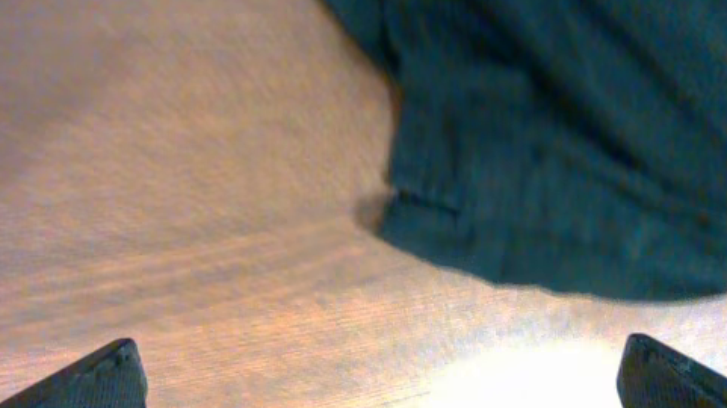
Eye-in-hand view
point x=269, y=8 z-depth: 274 mm.
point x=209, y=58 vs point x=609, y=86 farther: Point x=609, y=86.
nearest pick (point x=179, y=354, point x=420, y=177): Point x=179, y=354.
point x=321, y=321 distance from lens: 253 mm.
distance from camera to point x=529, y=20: 304 mm.
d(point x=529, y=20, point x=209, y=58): 196 mm.
